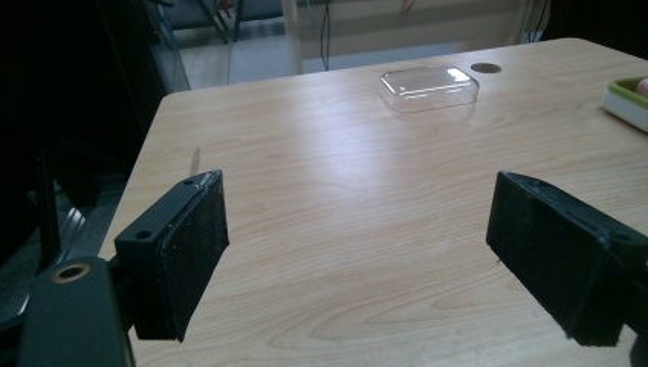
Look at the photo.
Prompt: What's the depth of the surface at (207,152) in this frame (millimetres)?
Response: 421 mm from the camera.

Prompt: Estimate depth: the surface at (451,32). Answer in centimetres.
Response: About 152.5 cm from the camera.

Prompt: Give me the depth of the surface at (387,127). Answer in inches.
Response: 17.1 in.

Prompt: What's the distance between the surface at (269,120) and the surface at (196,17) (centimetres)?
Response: My estimate is 318.3 cm.

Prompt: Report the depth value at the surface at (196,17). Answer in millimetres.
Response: Maybe 3074 mm.

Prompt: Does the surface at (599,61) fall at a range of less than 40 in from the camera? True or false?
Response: True.

